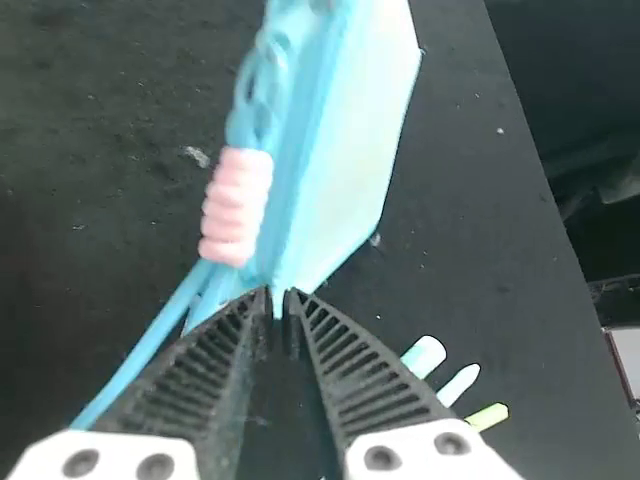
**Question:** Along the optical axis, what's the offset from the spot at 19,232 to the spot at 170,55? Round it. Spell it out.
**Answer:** Three inches

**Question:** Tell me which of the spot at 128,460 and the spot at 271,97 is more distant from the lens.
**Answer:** The spot at 271,97

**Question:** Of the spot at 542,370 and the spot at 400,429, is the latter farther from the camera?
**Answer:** No

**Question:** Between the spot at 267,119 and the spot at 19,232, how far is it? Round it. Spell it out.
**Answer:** Six inches

